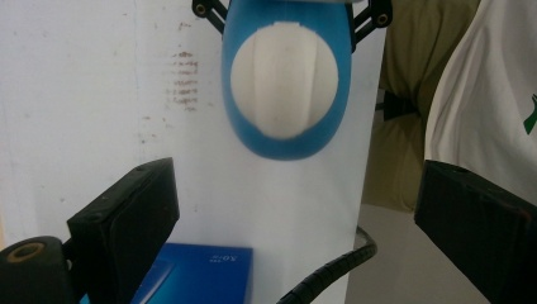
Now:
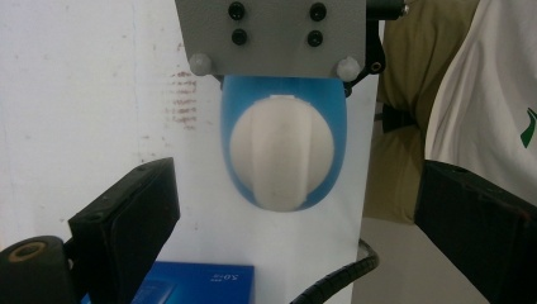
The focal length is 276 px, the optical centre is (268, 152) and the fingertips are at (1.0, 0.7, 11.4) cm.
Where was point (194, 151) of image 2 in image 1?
[194, 132]
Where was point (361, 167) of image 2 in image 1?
[361, 152]
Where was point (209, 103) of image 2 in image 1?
[210, 84]
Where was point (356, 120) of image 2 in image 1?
[358, 105]
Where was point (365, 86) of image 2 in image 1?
[369, 61]
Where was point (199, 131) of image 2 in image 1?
[200, 112]
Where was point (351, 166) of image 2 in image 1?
[351, 149]
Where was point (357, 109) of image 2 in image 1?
[359, 94]
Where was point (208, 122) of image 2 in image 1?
[209, 103]
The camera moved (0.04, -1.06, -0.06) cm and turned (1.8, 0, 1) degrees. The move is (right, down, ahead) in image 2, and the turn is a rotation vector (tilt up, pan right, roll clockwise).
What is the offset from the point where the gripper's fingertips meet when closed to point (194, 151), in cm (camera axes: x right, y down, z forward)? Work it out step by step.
Same point in image 1: (194, 132)
Lens distortion: small
Corrected for the turn = (194, 132) rotated by (-1.8, 0, -1) degrees = (194, 142)
Parallax in y = 142 - 151 = -9 px, too small to triangulate
Estimated depth ≈ 35.6 cm
Right of the camera = (x - centre x) * depth / focal length = (194 - 268) * 35.6 / 276 = -9.5 cm
Down from the camera = (y - centre y) * depth / focal length = (151 - 152) * 35.6 / 276 = -0.1 cm
From the fingertips = (right, down, depth) - fingertips = (-9.5, -0.1, 35.6) - (1.0, 0.7, 11.4) = (-10.5, -0.8, 24.2) cm
Between the fingers? no
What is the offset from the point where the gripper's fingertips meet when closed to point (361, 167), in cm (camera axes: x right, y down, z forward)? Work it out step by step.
Same point in image 1: (361, 152)
Lens distortion: small
Corrected for the turn = (361, 152) rotated by (-1.8, 0, -1) degrees = (361, 159)
Parallax in y = 159 - 167 = -8 px, too small to triangulate
Estimated depth ≈ 35.2 cm
Right of the camera = (x - centre x) * depth / focal length = (361 - 268) * 35.2 / 276 = 11.9 cm
Down from the camera = (y - centre y) * depth / focal length = (167 - 152) * 35.2 / 276 = 1.9 cm
From the fingertips = (right, down, depth) - fingertips = (11.9, 1.9, 35.2) - (1.0, 0.7, 11.4) = (10.9, 1.2, 23.8) cm
Between the fingers? no
